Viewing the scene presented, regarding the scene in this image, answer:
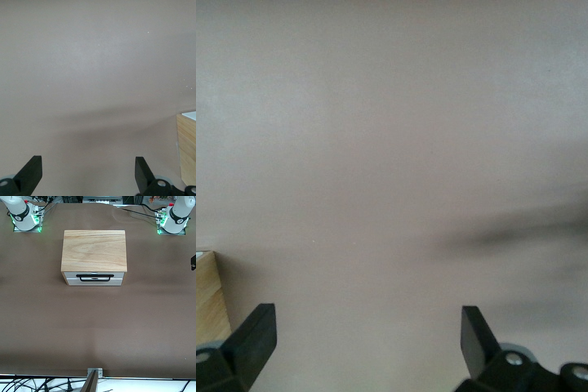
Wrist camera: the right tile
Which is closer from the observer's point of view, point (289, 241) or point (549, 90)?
point (549, 90)

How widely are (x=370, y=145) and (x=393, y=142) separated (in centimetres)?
4.0

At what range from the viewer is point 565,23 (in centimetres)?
51.1

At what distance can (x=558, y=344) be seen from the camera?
2.068 ft

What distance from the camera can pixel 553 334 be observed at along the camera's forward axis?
626 millimetres

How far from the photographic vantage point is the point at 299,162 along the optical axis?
0.563 m

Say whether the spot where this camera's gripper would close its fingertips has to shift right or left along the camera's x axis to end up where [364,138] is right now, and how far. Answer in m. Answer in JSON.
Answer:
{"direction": "left", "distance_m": 0.037}

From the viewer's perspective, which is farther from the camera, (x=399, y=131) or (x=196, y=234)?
(x=196, y=234)

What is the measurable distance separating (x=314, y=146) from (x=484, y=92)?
1.008 feet

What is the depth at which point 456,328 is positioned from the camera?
0.627m

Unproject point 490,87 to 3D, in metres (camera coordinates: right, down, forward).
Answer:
(0.166, -0.183, 0.533)

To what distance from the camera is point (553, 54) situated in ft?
1.707

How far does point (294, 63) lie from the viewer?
0.529 meters

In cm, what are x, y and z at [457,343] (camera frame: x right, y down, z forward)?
(13.1, 29.8, 63.4)

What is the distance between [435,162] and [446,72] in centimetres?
15.2

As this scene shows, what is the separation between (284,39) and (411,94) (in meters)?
0.229

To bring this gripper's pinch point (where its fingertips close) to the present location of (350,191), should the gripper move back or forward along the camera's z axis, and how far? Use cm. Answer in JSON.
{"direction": "forward", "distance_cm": 40.9}

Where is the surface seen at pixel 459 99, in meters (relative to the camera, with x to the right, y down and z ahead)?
(0.115, -0.165, 0.537)

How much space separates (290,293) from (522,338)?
1.545 feet

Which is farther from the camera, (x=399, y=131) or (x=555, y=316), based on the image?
(x=555, y=316)

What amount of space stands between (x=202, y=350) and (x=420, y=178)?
43.6cm

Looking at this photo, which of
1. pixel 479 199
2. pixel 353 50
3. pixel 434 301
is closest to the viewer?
pixel 353 50

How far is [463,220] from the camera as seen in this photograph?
22.84 inches

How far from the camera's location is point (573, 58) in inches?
20.52

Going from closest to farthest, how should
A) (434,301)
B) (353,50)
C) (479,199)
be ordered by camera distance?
1. (353,50)
2. (479,199)
3. (434,301)

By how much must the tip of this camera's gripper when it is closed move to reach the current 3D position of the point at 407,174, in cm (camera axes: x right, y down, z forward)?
(3.7, -9.9, 40.1)

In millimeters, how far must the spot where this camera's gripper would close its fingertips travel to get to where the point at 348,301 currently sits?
482
